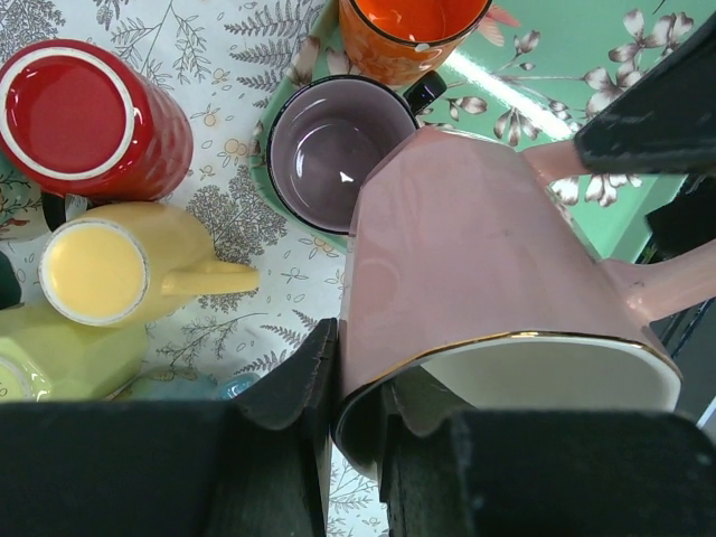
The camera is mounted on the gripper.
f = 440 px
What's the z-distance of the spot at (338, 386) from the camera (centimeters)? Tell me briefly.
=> The distance between the lens and the spot at (338, 386) is 10.3 cm.
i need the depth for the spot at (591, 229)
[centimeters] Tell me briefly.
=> The spot at (591, 229) is at a depth of 36.0 cm.
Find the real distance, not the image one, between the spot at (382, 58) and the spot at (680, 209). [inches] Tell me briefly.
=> The estimated distance from the spot at (680, 209) to the spot at (382, 58) is 8.0 in.
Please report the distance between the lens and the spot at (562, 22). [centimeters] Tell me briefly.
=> The z-distance from the camera to the spot at (562, 22) is 33.5 cm.
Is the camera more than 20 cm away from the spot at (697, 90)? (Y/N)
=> N.
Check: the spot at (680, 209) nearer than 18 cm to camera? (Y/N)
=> Y.
